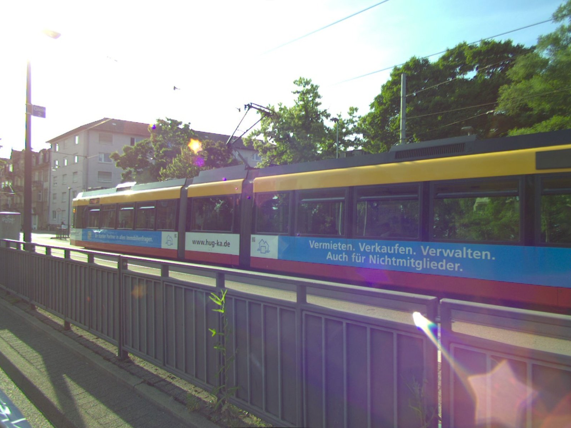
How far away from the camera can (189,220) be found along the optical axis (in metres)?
12.9

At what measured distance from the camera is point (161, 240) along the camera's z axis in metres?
14.0

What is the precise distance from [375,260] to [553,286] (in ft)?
10.6

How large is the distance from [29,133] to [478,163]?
810cm

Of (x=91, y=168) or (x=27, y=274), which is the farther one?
(x=91, y=168)

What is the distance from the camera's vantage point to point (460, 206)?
9.07 meters

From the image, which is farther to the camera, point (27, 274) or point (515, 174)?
point (515, 174)

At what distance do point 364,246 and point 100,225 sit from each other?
14.4 metres

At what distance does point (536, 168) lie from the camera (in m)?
6.45

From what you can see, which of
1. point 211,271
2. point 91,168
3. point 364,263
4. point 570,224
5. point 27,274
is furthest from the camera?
point 91,168

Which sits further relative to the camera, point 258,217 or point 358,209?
point 258,217

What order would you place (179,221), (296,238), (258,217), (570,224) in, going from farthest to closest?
(179,221) > (258,217) > (296,238) > (570,224)

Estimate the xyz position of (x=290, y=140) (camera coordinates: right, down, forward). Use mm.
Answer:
(347, -5030, 25099)

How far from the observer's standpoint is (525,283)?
6.44 meters

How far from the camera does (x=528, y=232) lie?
6.45 meters

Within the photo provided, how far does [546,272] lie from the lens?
6.28m

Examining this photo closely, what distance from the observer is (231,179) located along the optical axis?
11.7 metres

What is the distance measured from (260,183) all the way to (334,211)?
2832 millimetres

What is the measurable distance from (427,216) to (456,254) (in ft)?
3.01

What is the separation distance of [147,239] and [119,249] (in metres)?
2.53

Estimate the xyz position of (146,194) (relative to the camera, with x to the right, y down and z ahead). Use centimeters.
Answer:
(-597, -79, 1500)

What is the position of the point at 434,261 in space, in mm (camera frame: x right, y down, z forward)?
(3056, 948, 7426)

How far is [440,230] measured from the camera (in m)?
7.45
